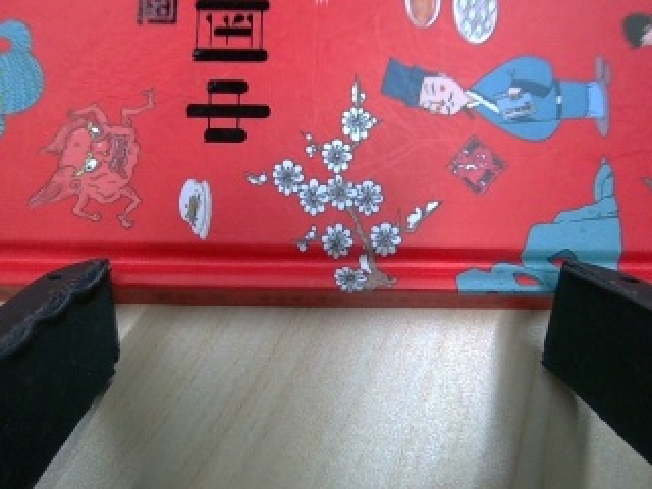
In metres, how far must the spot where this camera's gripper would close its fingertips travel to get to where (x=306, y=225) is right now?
0.028

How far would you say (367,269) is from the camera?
0.291ft

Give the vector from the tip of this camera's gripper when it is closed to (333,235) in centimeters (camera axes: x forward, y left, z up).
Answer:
(-2.5, -0.1, 0.9)

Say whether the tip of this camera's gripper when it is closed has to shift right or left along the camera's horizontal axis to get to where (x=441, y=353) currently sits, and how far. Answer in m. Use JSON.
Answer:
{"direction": "right", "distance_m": 0.024}

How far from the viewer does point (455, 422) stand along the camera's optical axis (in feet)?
0.304

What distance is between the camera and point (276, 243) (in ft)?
0.290

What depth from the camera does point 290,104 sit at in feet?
0.307

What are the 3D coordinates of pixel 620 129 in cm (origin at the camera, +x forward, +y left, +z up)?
(9.6, -6.0, 2.4)

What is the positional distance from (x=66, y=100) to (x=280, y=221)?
5.4 centimetres

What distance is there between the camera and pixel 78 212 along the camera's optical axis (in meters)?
0.087

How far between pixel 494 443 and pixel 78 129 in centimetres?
10.8

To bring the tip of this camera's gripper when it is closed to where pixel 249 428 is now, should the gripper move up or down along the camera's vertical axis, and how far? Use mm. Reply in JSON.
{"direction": "down", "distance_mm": 30}

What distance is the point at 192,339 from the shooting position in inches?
3.80

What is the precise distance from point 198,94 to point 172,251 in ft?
0.112

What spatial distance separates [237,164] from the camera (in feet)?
0.297

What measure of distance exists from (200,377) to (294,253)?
0.034 metres

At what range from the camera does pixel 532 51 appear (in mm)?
98

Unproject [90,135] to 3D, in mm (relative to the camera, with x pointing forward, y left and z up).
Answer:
(90, 50, 23)

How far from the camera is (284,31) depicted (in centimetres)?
9.7

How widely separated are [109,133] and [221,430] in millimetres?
66

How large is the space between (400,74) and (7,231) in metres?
0.088

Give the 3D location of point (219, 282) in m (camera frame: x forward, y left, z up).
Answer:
(0.087, 0.021, -0.007)
